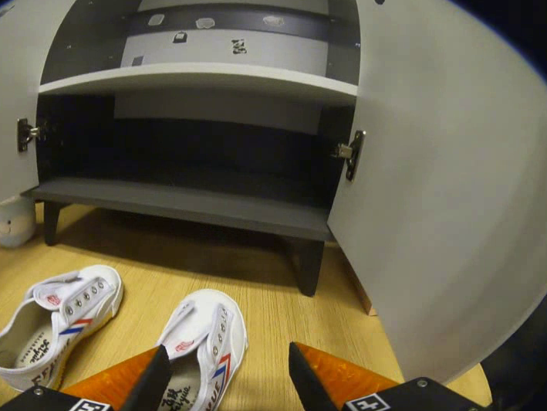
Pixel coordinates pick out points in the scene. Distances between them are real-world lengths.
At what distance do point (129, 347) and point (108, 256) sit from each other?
194mm

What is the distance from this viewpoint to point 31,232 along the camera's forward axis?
281mm

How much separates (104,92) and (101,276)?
1.306 ft

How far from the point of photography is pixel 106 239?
1.193ft

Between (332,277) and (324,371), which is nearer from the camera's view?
(324,371)

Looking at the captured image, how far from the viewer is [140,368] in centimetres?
8.6

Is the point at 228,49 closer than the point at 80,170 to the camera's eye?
No

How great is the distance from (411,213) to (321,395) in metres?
0.145

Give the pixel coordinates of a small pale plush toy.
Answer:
[10,220]

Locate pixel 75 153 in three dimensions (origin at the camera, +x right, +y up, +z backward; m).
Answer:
(-0.378, 0.134, -0.360)

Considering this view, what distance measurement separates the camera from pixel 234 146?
1.732 feet

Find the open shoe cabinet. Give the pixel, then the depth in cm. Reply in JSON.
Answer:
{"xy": [194, 205], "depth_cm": 30.5}

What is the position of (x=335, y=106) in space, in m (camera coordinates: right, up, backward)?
(0.120, 0.205, -0.413)

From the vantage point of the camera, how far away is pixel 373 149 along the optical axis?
0.230m

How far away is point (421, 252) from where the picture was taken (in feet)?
0.470

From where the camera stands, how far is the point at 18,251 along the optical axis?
246mm

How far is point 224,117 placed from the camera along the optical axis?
1.649ft

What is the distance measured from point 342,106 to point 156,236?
16.60 inches

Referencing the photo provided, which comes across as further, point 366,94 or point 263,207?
point 263,207
